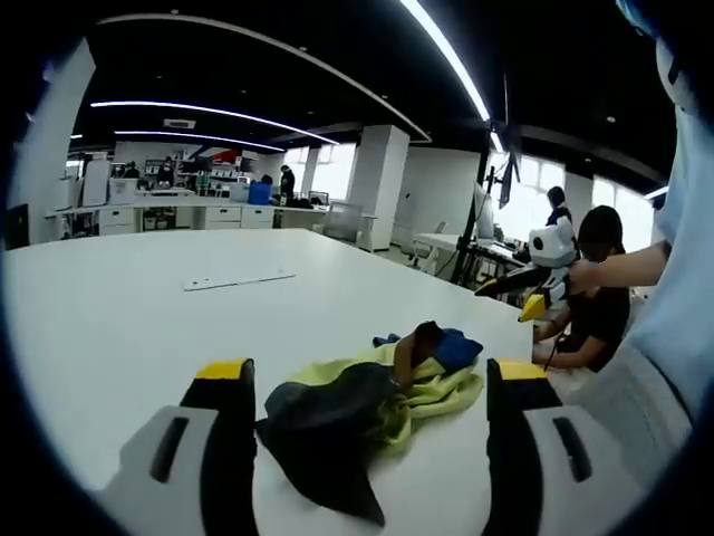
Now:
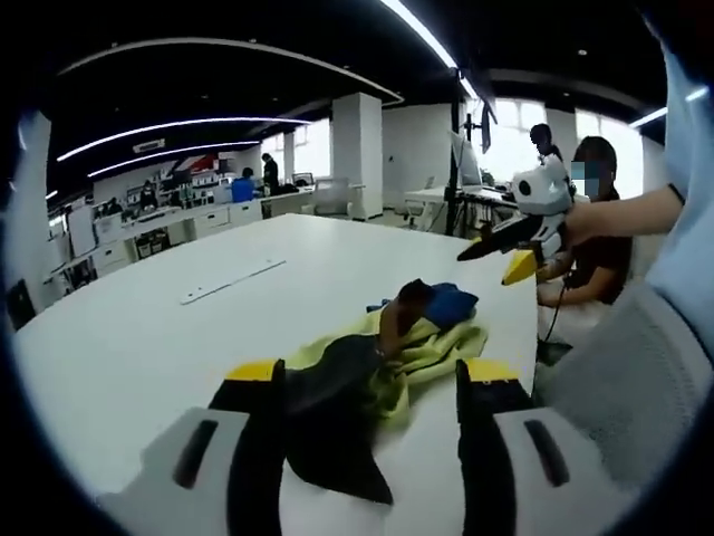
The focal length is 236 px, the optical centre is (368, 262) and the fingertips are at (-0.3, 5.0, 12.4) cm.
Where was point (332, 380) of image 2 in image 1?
[347, 401]
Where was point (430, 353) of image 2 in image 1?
[432, 391]
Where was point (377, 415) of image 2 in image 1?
[379, 441]
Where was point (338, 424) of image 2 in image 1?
[343, 444]
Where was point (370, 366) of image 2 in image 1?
[382, 395]
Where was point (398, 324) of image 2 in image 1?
[411, 359]
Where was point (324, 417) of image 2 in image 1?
[334, 435]
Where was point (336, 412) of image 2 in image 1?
[346, 432]
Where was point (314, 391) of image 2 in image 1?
[327, 409]
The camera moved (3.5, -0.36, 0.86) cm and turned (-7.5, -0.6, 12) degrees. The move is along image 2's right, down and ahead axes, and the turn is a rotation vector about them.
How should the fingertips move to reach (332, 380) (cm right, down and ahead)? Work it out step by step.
Match in image 1: (347, 401)
Lens distortion: too large to triangulate
Depth by eye ≈ 16.5 cm
Right of the camera ≈ -2.8 cm
Down from the camera ≈ 9.2 cm
From the fingertips = (right, down, depth) - fingertips = (-2.8, 9.2, 16.5) - (-0.3, 5.0, 12.4) = (-2.5, 4.2, 4.1) cm
Between the fingers? no
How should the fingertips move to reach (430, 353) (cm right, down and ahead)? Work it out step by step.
Match in image 1: (432, 391)
Lens distortion: too large to triangulate
Depth by eye ≈ 24.4 cm
Right of the camera ≈ 6.9 cm
Down from the camera ≈ 10.2 cm
From the fingertips = (right, down, depth) - fingertips = (6.9, 10.2, 24.4) - (-0.3, 5.0, 12.4) = (7.2, 5.2, 12.0) cm
Between the fingers? no
